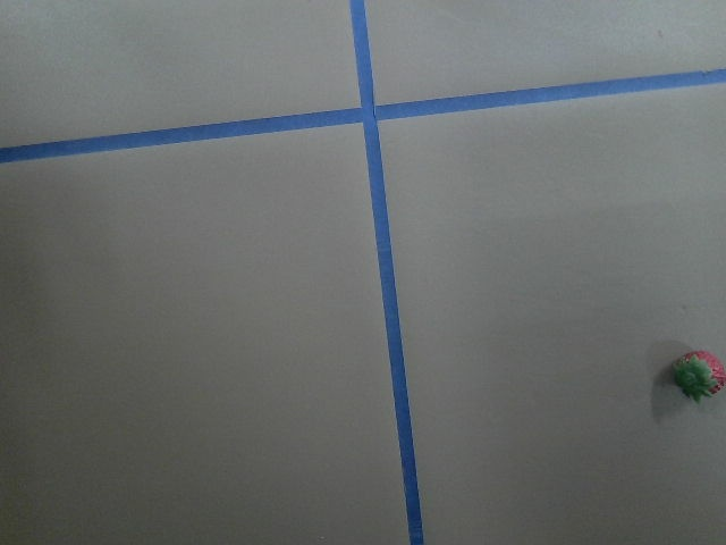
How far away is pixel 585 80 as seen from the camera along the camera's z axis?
36.4 cm

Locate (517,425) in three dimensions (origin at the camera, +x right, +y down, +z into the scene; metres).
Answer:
(0.110, 0.107, 0.376)

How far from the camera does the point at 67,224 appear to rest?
14.27 inches

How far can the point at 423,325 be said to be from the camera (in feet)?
1.218

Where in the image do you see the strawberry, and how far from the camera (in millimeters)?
[697, 376], 350 millimeters

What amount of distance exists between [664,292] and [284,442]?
28.9cm

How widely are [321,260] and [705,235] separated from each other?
0.271m

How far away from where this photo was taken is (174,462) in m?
0.373

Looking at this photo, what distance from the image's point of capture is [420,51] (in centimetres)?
36.1

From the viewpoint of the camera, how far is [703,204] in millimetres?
370

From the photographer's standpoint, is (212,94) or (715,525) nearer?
(212,94)

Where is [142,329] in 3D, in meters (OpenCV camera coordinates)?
(-0.154, 0.038, 0.368)

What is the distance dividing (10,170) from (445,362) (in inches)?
12.90

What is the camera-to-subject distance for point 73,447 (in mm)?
371

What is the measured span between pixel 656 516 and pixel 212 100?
0.432 meters

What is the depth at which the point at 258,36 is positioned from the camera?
0.358 m
